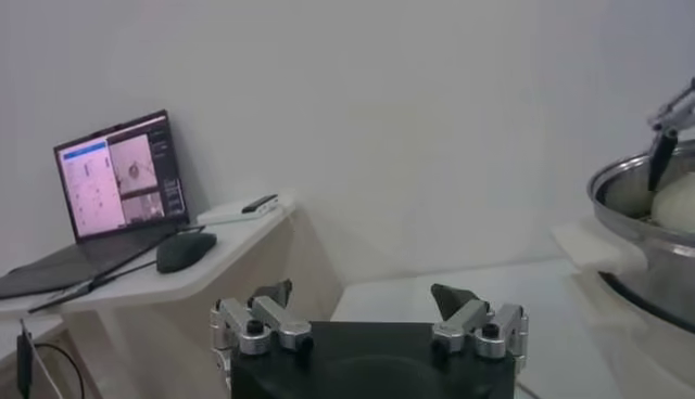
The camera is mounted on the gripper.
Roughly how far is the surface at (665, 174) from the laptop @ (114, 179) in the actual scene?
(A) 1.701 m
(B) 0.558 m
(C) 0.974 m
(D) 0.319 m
(C)
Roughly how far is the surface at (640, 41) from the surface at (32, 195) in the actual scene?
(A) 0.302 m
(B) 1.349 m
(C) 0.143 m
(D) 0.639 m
(B)
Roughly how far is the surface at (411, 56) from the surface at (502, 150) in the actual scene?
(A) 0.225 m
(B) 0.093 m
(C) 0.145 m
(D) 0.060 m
(A)
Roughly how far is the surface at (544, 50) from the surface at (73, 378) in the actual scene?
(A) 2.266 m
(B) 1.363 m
(B)
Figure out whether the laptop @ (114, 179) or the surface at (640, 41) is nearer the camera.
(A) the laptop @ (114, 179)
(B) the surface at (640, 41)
(B)
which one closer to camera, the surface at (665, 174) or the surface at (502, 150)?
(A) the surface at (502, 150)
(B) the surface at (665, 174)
(B)
